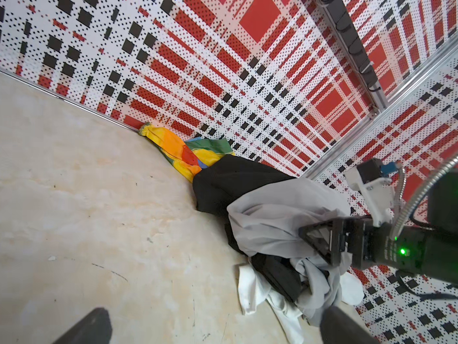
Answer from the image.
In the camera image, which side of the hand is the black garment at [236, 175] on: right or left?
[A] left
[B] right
B
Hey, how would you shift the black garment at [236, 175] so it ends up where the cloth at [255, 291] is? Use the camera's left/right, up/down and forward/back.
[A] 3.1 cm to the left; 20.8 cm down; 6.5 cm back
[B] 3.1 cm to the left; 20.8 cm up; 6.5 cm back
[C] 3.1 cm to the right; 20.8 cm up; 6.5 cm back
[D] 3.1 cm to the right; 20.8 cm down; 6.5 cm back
D
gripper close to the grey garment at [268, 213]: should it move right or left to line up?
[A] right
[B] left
A
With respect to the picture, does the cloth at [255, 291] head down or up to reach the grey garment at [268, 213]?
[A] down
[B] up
B
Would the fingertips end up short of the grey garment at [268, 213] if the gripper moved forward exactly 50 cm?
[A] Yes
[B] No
B
